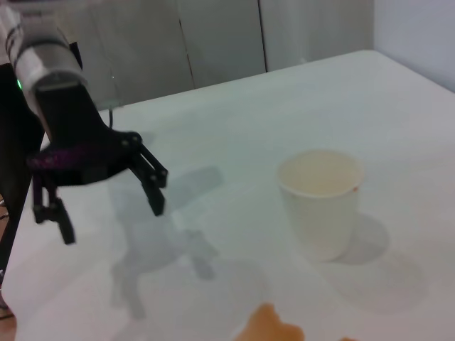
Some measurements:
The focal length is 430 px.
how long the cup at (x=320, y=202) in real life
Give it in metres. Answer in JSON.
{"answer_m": 0.101}

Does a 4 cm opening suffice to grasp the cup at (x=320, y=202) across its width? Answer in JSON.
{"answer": false}

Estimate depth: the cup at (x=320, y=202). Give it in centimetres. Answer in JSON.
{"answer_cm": 35.5}

